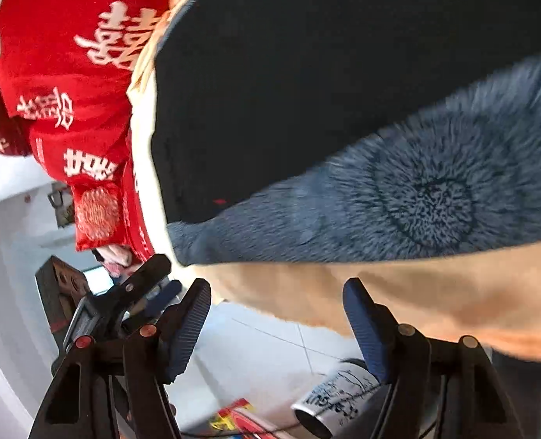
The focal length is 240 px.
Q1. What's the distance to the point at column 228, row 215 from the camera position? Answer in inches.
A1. It's 8.1 inches away.

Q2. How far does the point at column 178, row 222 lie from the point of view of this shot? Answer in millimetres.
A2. The point at column 178, row 222 sits about 287 millimetres away.

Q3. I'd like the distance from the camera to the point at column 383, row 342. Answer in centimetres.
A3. Depth: 6.3 centimetres.

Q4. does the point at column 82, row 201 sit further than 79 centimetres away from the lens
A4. yes

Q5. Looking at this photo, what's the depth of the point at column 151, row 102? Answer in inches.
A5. 14.6 inches.

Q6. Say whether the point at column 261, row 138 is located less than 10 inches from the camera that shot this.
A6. yes

